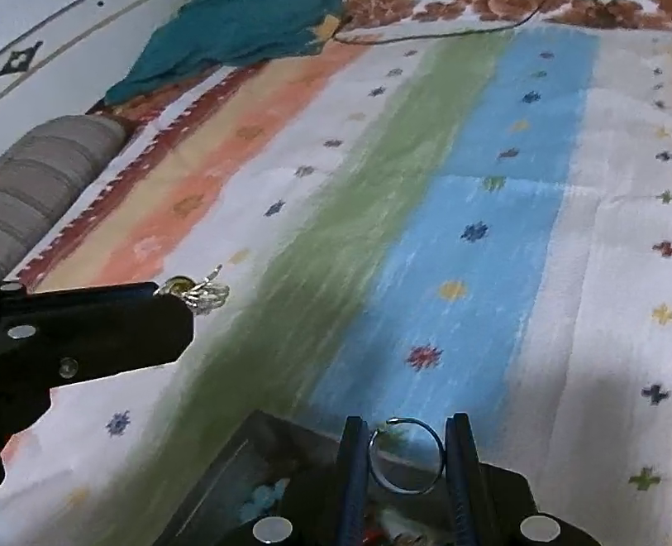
How far is pixel <653, 347> from me, looking through this camera?
0.250 m

Say which is more distant from the camera: pixel <612, 37> or pixel <35, 65>.
Pixel <35, 65>

What's the distance to pixel <593, 411> from the camera position?
0.239 m

Would pixel <269, 216> be farther from the viewpoint than pixel <464, 538>?
Yes

is pixel <525, 368> further away than 0.4 m from cam
No

What's the as-the-crow-flies distance from pixel <525, 368> to pixel <269, 216>?
0.275 m

